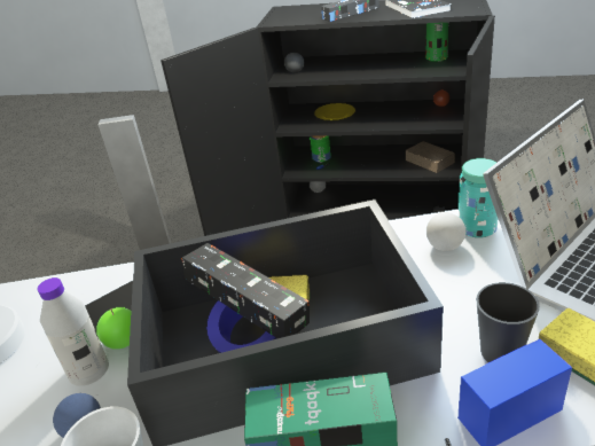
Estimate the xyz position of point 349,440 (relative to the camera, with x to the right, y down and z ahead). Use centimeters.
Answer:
(5.6, 23.6, 61.0)

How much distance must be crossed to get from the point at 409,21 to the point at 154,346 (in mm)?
1263

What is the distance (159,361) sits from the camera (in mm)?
793

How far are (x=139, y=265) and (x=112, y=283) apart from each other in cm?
19.6

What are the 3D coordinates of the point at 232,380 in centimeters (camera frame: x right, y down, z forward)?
(-7.7, 18.6, 66.9)

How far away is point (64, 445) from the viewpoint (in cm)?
61.7

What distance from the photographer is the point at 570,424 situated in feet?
2.171

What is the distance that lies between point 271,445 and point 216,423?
121 mm

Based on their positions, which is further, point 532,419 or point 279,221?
point 279,221

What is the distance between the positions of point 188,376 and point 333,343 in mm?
172

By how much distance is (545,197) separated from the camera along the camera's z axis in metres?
0.874

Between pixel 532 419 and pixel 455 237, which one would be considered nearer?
pixel 532 419

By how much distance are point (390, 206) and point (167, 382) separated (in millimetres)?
1570

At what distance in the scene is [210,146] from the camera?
1752 mm

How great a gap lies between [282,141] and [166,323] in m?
1.237

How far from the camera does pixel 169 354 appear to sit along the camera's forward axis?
82.8 centimetres

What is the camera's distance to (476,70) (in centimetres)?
140.4

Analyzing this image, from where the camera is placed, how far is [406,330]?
0.689 meters

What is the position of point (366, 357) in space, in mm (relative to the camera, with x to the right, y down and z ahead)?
(86, 167, 699)

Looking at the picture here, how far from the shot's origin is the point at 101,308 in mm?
922
